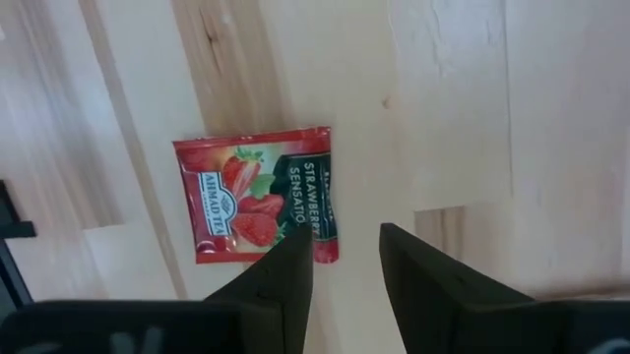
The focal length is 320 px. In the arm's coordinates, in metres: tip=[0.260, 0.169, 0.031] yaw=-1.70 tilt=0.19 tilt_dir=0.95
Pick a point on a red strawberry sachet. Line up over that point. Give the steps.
Red strawberry sachet: at (254, 176)
Where the gripper would land: (354, 192)
Gap right in the image ≈ -0.046 m
Gap up in the image ≈ 0.008 m
Image right, in the arm's axes = (cos(yaw), sin(yaw)) = (cos(-1.70), sin(-1.70)) = (-0.129, -0.992)
Image up, in the arm's axes = (-sin(yaw), cos(yaw)) = (0.992, -0.129)
Move = gap right × image right + gap up × image up = -0.046 × (-0.129, -0.992) + 0.008 × (0.992, -0.129) = (0.014, 0.045) m
New position = tip + move = (0.260, 0.169) + (0.014, 0.045) = (0.274, 0.214) m
Distance to move = √(0.014² + 0.045²) = 0.047 m
Lined up before the move (within 0.02 m)? 0.047 ≥ 0.02, so no
